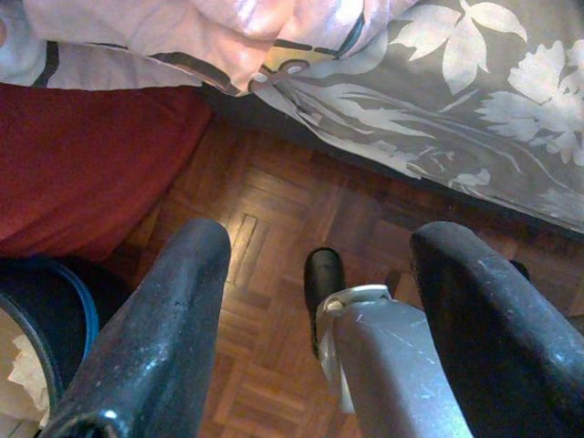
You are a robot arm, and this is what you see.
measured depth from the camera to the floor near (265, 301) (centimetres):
64.1
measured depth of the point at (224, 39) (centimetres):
23.6
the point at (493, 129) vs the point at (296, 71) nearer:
point at (296, 71)
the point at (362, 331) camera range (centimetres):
22.5
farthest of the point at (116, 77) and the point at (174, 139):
point at (174, 139)
